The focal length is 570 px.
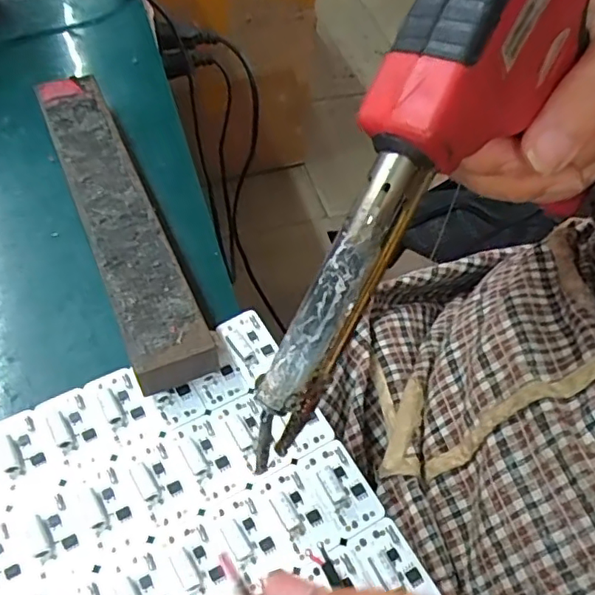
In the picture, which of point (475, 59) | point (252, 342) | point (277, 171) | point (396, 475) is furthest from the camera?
point (277, 171)

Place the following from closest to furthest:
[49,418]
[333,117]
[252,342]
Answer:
[49,418] → [252,342] → [333,117]

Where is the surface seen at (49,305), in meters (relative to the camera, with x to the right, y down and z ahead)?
(-0.111, 0.004, 0.254)

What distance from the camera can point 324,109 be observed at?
154.7 centimetres

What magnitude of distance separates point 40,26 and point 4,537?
32.0 centimetres

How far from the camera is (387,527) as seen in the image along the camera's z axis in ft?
0.665

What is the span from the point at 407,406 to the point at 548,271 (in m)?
0.101

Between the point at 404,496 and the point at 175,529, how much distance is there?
118 millimetres

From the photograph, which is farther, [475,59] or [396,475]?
[396,475]

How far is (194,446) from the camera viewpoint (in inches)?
8.51

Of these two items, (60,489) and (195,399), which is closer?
(60,489)

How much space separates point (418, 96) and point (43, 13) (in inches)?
12.50

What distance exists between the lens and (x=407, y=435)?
28.3 cm

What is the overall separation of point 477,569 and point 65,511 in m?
0.176

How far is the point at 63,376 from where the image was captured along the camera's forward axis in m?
0.231

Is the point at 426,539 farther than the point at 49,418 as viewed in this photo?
Yes

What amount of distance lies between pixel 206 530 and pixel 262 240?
3.481 feet

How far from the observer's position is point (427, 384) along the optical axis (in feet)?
1.014

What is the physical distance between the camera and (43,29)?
37.7 centimetres

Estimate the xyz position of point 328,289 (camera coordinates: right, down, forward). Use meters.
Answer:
(0.009, -0.002, 0.167)

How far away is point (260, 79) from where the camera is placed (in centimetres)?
113.2

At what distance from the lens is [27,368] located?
0.233 m

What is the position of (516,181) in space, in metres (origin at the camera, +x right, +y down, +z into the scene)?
(0.083, -0.044, 0.220)
